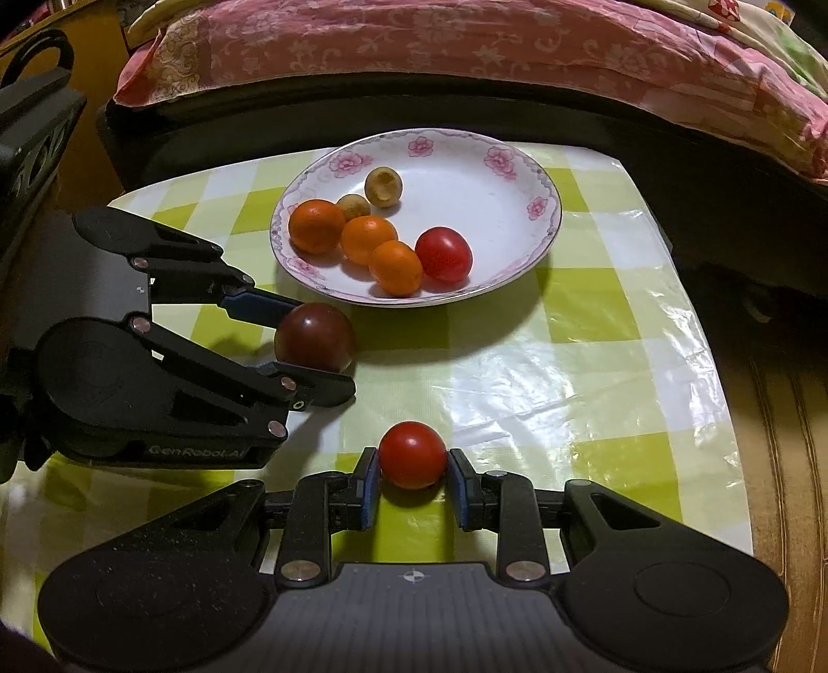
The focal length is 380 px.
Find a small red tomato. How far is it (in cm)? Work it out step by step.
Position in the image: (412, 454)
Opposite edges: (378, 455), (447, 455)
Apparent size = 447 - 378 = 69 px
Physical size: about 2.6 cm
Distance from the camera = focal length * physical size / apparent size = 380 * 2.6 / 69 = 14.3 cm
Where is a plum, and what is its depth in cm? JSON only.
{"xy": [314, 337], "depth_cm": 17.1}
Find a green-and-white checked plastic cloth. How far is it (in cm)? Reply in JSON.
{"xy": [570, 363], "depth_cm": 19.1}
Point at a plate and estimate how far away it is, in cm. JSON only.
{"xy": [538, 207], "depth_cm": 22.0}
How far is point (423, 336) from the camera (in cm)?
20.8
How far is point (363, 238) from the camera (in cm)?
20.8
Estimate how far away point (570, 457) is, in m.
0.17
